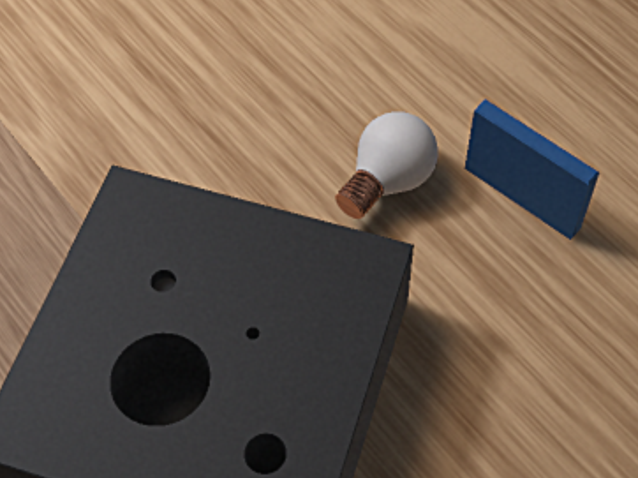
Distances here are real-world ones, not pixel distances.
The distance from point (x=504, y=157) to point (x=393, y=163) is 4.3 cm.
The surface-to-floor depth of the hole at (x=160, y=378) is 3.4 cm.
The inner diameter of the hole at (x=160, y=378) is 3.3 cm.
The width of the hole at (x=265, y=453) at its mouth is 1.3 cm.
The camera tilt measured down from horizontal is 60°.
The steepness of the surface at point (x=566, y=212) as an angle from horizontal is 90°.
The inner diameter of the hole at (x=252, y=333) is 0.5 cm.
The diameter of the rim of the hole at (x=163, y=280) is 0.9 cm.
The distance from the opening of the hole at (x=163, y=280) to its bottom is 0.6 cm.
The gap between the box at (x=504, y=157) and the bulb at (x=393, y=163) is 1.2 cm.
